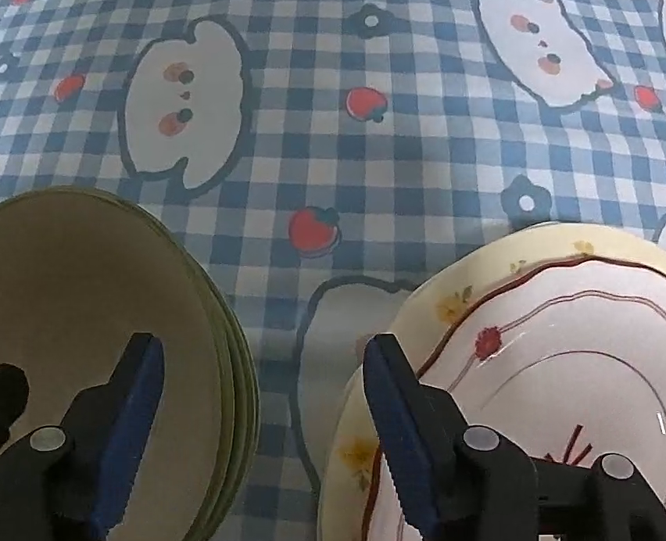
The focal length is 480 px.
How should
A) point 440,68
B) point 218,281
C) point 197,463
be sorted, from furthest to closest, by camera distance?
point 440,68
point 218,281
point 197,463

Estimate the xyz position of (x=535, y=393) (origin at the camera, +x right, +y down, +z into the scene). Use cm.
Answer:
(8.4, 5.1, 18.1)

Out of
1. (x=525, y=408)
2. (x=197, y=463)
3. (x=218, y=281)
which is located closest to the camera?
(x=197, y=463)

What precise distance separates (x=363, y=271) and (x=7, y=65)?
0.945 feet

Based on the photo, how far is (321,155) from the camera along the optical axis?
24.0 cm

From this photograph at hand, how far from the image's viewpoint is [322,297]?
8.66 inches

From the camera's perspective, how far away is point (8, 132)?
248mm

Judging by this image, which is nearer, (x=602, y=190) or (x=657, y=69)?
(x=602, y=190)

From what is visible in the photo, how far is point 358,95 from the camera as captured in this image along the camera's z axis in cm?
25.0

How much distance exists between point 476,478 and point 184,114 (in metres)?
0.237

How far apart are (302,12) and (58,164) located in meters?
0.176

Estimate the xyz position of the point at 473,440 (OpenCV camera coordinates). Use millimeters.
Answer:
(26, 31, 81)

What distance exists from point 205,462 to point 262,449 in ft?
0.311

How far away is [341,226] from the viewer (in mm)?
229

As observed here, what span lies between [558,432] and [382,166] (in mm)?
151

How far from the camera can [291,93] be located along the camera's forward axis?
251 mm

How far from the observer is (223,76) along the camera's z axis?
25.5 centimetres

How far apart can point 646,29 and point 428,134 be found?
0.215 m

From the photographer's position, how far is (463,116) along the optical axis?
24.6 cm

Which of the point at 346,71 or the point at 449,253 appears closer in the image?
the point at 449,253

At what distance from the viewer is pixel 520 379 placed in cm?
18.0

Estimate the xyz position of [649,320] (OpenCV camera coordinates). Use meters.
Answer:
(0.134, 0.024, 0.170)

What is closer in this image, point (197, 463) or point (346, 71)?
point (197, 463)
